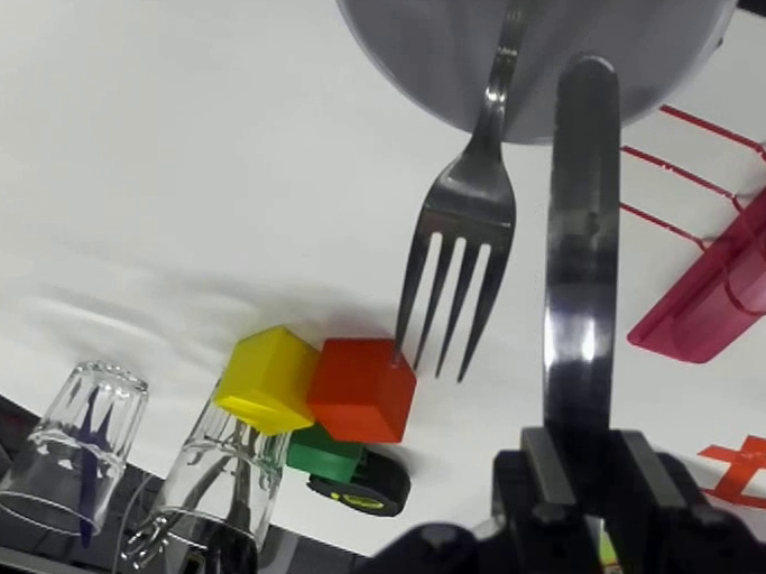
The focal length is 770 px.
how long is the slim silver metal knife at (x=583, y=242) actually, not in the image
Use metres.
It's about 0.079 m long.
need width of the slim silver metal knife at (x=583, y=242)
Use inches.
0.6 in or so.
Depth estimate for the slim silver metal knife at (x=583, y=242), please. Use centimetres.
Depth: 16.1 cm.
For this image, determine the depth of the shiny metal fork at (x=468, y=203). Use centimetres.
About 19.8 cm.
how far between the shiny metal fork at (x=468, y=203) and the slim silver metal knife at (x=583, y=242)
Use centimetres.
Approximately 4.6 cm.
